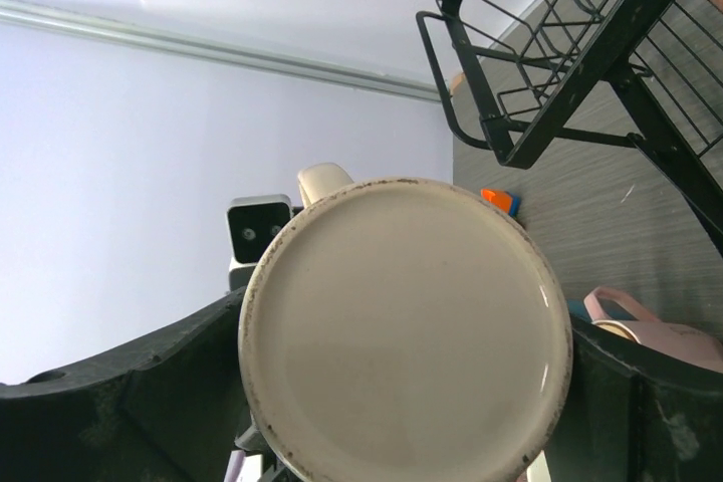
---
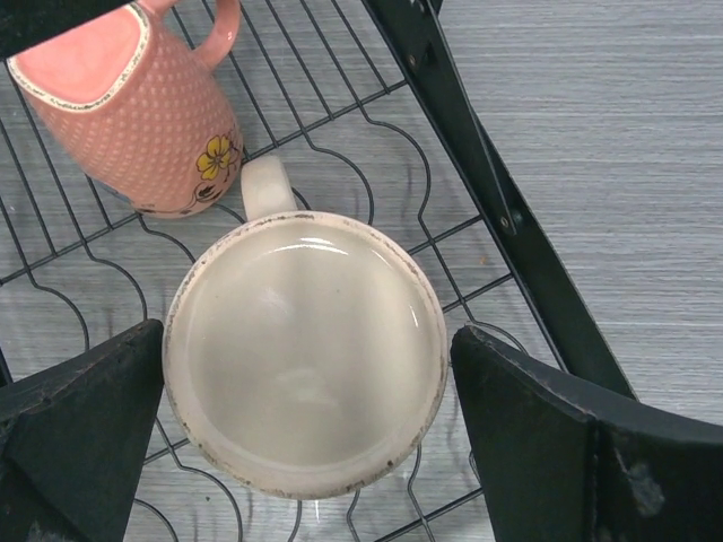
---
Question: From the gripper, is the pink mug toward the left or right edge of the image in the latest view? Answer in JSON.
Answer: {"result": "left"}

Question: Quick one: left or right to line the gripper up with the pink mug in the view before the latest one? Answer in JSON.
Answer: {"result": "right"}

